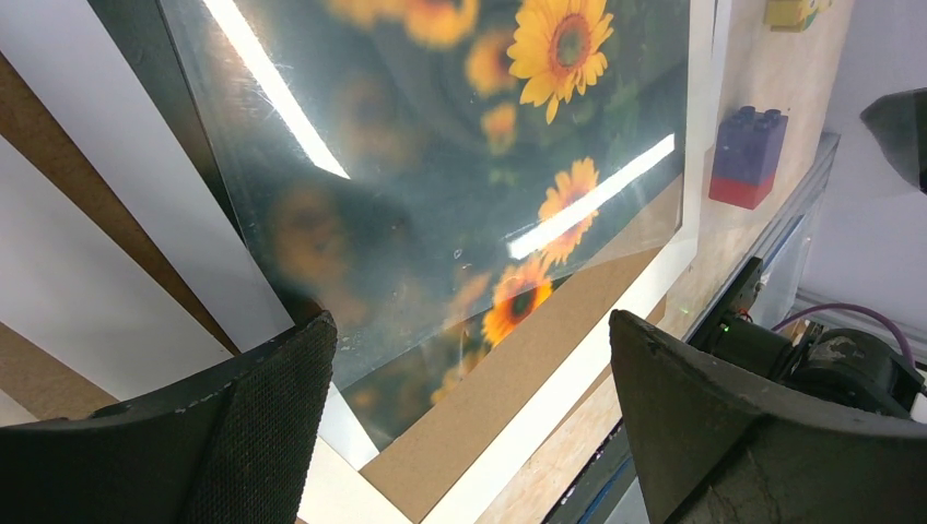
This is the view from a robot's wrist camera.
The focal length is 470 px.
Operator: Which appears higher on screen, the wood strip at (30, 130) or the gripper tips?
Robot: The wood strip at (30, 130)
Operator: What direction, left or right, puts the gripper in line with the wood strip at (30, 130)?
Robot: Left
